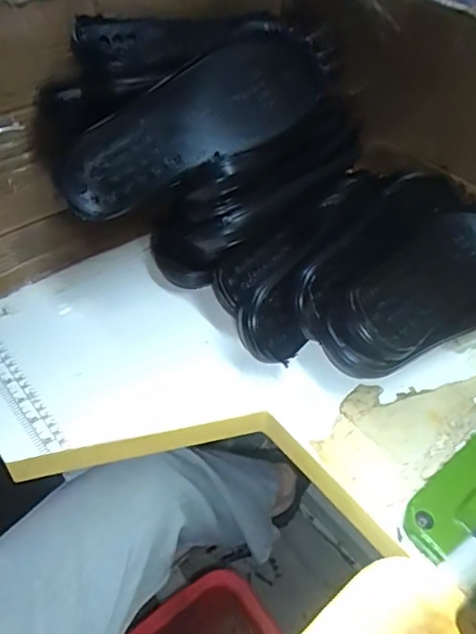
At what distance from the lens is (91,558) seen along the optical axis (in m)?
0.502

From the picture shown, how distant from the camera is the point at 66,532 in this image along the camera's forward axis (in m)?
0.513

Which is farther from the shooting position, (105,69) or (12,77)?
(12,77)

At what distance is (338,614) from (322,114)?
0.586m

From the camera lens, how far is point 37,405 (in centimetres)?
49.8

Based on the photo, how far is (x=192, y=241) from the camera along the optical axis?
0.545 m

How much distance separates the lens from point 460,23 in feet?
1.842

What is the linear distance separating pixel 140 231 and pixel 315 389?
0.277m

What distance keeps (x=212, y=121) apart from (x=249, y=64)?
0.063 meters

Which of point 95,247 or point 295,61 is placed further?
point 95,247

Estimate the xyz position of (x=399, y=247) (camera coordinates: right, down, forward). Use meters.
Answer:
(0.165, -0.072, 0.563)

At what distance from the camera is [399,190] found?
58.1 centimetres

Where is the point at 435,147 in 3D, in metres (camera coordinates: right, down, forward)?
(0.237, -0.204, 0.655)

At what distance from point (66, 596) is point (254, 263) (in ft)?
1.159

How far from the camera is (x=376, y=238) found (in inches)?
21.55

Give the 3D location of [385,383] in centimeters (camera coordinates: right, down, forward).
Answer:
(13.9, 6.2, 52.4)

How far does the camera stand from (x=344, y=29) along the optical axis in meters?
0.606

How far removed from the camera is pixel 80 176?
1.728 ft

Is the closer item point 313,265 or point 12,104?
point 313,265

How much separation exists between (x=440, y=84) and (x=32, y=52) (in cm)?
46.6

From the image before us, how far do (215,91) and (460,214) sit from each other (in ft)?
1.000
